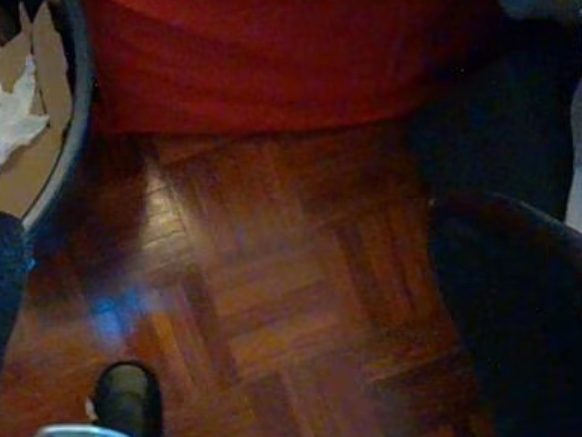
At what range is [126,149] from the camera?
0.628 metres

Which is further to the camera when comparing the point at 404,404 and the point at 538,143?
the point at 404,404

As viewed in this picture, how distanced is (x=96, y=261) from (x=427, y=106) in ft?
1.182

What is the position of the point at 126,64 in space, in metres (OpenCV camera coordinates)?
(-0.126, -0.118, 0.467)

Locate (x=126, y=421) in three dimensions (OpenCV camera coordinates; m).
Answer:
(-0.155, 0.191, 0.554)

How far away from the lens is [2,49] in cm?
48.7

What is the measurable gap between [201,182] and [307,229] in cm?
12.2

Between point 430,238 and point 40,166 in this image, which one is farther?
point 40,166

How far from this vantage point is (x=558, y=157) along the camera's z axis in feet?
1.477

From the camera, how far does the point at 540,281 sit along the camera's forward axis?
7.7 cm

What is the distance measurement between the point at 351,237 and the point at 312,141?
10.9 centimetres

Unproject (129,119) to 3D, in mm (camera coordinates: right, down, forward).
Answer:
(-153, -94, 576)

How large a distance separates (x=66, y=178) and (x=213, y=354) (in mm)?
322

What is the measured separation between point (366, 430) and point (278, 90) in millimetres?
361

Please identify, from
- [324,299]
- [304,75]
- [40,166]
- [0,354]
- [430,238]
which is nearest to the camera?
[0,354]

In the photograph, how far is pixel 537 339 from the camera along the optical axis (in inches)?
3.05

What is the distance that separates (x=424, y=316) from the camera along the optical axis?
661 mm

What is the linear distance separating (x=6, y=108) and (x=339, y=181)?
339mm

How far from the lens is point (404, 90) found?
627 mm

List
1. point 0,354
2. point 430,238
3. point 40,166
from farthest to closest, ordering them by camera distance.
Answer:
point 40,166
point 430,238
point 0,354

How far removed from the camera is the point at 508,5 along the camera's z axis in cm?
52.8

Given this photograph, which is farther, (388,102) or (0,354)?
(388,102)

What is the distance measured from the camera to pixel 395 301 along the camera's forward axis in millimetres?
658
